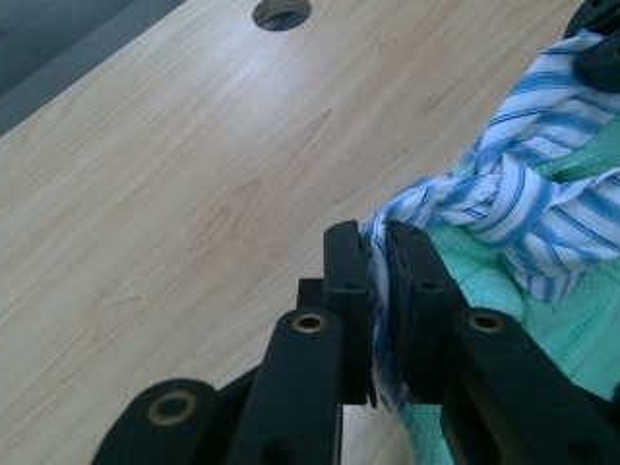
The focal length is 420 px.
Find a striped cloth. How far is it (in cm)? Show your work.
Position in the image: (558, 227)
Opposite edges: (482, 135), (604, 262)
Apparent size = sqrt((604 - 482)^2 + (262 - 135)^2) = 176 px
Actual size ≈ 4.2 cm
Distance from the camera = focal length * actual size / apparent size = 420 * 4.2 / 176 = 10.0 cm
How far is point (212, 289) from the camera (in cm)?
23.7
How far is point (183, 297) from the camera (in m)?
0.237
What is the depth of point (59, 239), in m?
0.263
